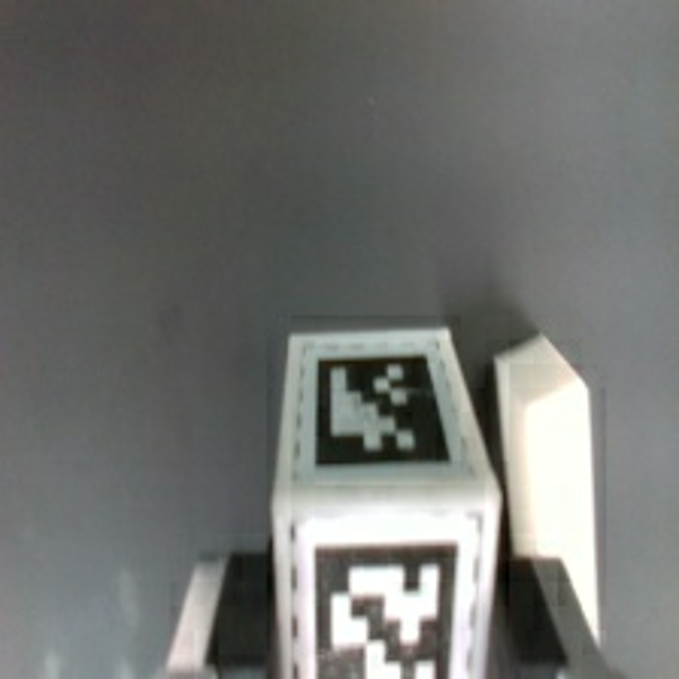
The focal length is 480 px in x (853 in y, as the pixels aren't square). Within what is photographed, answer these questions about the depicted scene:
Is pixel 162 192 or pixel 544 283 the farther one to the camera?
pixel 544 283

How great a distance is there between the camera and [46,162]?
166 mm

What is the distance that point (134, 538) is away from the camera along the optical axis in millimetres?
196

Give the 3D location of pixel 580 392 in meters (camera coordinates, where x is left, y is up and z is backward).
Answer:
(-0.082, -0.011, -0.168)

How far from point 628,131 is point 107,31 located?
19.0 cm

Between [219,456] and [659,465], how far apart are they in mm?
192

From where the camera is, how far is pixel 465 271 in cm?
18.9

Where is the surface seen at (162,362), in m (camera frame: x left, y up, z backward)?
(0.070, -0.006, -0.183)

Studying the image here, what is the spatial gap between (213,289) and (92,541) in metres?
0.08

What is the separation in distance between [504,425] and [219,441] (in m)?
0.12

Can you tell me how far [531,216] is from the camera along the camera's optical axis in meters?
0.19

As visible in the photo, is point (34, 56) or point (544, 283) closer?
point (34, 56)

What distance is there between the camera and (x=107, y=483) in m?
0.19

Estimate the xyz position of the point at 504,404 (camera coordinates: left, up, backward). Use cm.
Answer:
(-6.4, -1.6, -19.1)

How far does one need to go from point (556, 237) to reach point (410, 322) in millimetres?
60

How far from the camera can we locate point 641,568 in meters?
0.22

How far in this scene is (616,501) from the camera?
8.50 inches

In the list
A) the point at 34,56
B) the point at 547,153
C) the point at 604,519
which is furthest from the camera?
the point at 604,519

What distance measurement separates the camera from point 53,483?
0.19 meters

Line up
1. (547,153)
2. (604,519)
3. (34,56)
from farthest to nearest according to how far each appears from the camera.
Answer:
(604,519) → (547,153) → (34,56)

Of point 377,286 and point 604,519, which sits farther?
point 604,519

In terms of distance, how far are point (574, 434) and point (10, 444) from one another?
8.26 inches

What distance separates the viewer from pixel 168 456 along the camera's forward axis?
19.1cm
